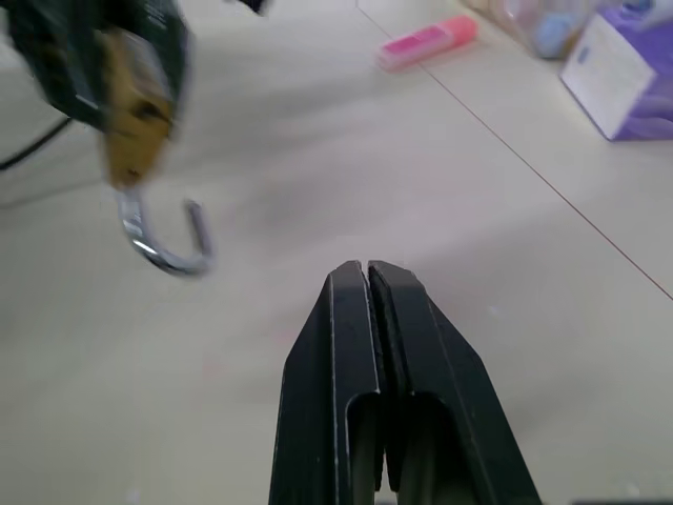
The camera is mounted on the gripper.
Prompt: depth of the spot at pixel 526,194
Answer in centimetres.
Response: 27.6 centimetres.

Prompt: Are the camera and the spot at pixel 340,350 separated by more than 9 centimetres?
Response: No.

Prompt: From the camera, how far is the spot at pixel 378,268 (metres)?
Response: 0.086 metres.

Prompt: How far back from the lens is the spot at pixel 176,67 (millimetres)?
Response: 115 millimetres.

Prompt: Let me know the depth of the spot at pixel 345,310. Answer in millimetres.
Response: 72 millimetres.

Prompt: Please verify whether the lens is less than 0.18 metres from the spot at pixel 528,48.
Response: No.

